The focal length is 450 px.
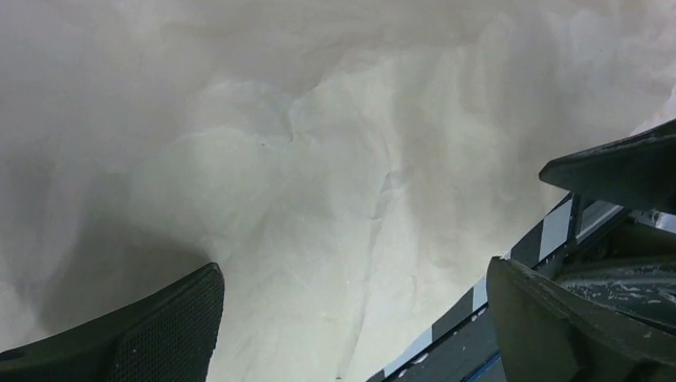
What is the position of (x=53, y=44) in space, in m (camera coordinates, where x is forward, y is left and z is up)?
(0.121, 0.073, 0.038)

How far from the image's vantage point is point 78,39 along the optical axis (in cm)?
12.5

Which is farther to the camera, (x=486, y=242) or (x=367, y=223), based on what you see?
(x=486, y=242)

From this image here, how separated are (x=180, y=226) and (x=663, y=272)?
16.5cm

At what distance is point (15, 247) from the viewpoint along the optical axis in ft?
0.383

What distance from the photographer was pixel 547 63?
0.234m

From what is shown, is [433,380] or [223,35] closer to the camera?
[223,35]

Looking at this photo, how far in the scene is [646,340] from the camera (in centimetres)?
7.8

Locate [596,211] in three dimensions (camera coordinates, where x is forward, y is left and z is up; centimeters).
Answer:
(34.9, -20.7, -1.7)

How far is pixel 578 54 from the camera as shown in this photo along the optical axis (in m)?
0.245

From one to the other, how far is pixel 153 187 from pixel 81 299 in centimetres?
3.7

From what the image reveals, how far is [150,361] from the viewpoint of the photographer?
9.7 centimetres

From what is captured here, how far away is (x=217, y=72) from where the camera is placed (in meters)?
0.142

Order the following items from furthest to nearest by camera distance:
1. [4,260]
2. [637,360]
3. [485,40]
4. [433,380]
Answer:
[433,380] > [485,40] > [4,260] > [637,360]

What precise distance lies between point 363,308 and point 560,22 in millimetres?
177

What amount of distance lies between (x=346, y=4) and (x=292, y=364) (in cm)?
14.5

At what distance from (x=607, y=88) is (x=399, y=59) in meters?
0.164

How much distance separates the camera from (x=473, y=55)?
7.81 inches

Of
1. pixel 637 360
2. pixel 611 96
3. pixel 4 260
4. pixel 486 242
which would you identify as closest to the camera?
pixel 637 360

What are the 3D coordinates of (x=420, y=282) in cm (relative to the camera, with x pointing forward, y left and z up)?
(22.0, -4.1, -4.5)

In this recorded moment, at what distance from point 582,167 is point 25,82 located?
0.683ft

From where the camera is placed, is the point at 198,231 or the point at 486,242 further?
the point at 486,242

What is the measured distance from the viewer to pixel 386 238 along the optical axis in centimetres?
19.8
